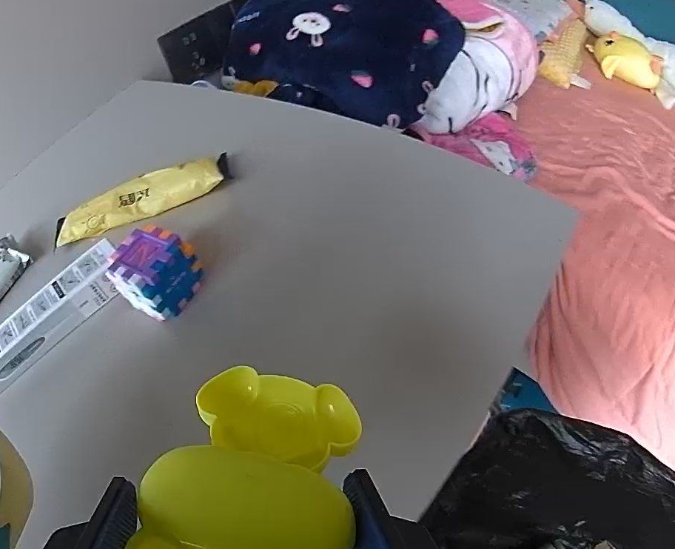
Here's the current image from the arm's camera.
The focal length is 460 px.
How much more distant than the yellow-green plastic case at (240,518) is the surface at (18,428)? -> 5.2 inches more distance.
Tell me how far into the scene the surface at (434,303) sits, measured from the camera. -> 10.0 inches, roughly.
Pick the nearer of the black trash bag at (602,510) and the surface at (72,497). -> The nearer one is the surface at (72,497).
